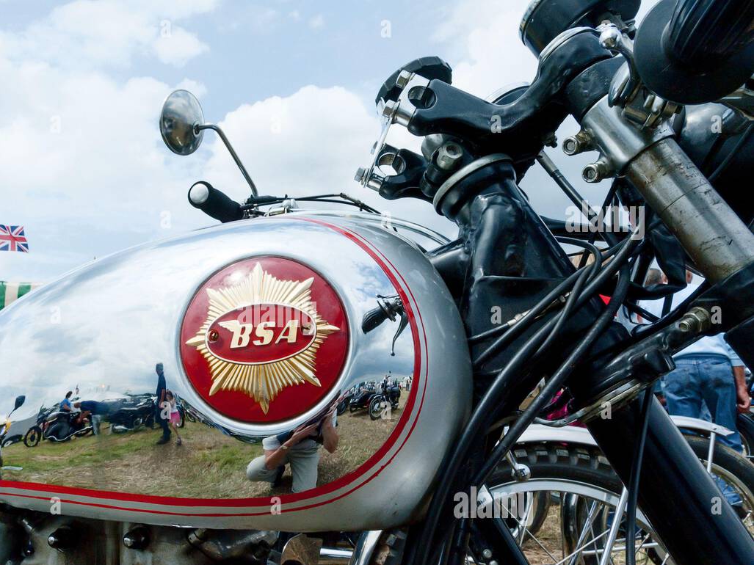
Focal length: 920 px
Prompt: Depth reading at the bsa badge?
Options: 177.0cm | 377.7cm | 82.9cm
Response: 82.9cm

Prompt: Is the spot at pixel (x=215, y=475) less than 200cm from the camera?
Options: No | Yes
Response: Yes

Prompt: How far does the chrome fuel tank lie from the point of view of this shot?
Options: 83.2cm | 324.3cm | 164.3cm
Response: 83.2cm

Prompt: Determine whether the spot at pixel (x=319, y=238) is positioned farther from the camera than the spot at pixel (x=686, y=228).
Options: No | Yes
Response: Yes

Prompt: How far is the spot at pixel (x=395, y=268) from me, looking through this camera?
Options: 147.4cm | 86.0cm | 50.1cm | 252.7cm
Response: 86.0cm

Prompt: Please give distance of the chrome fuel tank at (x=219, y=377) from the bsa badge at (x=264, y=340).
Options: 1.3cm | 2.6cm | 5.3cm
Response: 5.3cm

